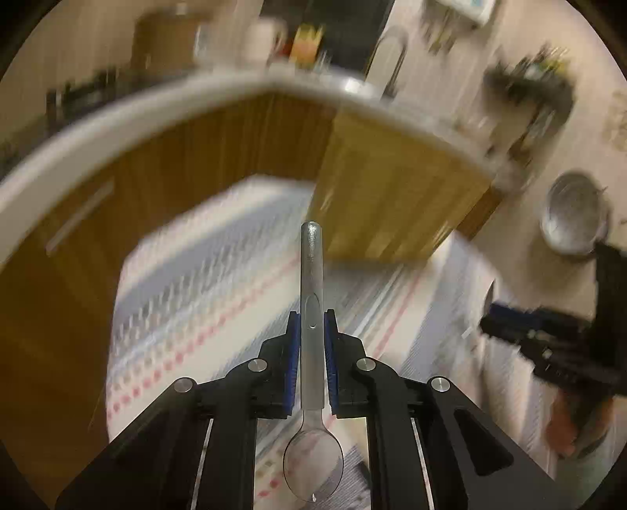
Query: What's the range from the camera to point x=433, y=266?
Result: 31.8 centimeters.
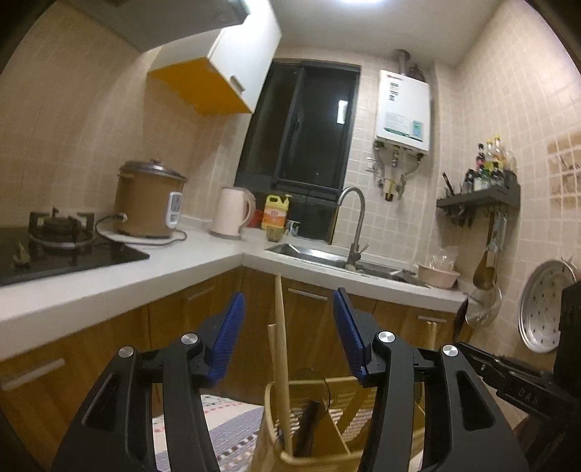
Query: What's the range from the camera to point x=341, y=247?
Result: 131.3 centimeters.
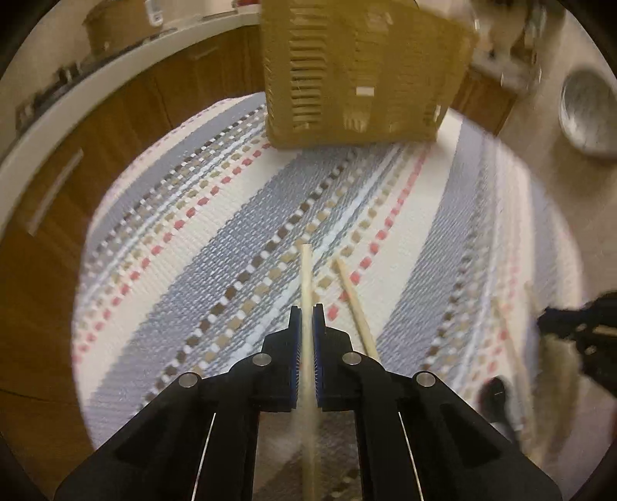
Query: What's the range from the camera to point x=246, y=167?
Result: 16.9 centimeters.
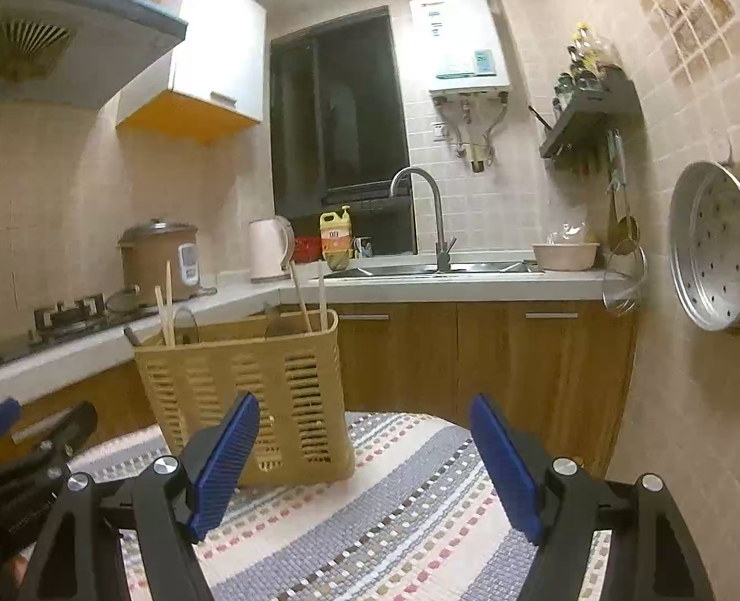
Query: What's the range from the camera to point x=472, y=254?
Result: 134.2 centimeters.
